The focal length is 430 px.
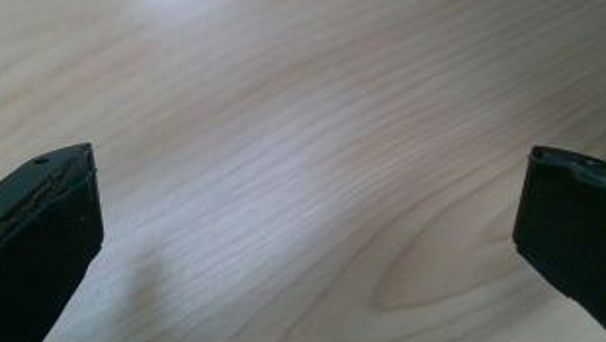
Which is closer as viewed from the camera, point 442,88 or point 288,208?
point 288,208

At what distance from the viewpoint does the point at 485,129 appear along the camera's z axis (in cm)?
14.4

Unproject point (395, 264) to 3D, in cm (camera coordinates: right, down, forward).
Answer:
(2.5, 2.6, 12.1)

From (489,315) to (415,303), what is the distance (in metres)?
0.020

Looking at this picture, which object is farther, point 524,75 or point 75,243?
point 524,75

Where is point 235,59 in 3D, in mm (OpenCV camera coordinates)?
(-24, -39, 146)

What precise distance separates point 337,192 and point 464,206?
3.8 centimetres

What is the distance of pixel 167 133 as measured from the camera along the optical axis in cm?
13.0

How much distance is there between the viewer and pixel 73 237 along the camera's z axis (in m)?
0.077

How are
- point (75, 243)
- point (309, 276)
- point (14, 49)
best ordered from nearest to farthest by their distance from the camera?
point (75, 243), point (309, 276), point (14, 49)

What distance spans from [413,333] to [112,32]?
0.451 feet

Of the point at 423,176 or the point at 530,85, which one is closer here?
the point at 423,176

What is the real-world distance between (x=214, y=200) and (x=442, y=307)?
0.226 ft

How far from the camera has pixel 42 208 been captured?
6.8 cm

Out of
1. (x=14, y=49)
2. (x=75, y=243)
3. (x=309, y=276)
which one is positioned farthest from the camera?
(x=14, y=49)

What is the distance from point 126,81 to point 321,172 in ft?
0.238

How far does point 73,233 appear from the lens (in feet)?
0.253

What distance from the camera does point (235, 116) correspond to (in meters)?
0.136

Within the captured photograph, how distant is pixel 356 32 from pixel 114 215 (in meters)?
0.106

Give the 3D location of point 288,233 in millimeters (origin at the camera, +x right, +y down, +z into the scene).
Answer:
(-4, 18, 121)

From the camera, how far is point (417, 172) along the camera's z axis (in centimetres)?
13.4

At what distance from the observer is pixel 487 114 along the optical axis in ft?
0.482

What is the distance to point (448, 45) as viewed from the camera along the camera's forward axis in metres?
0.159
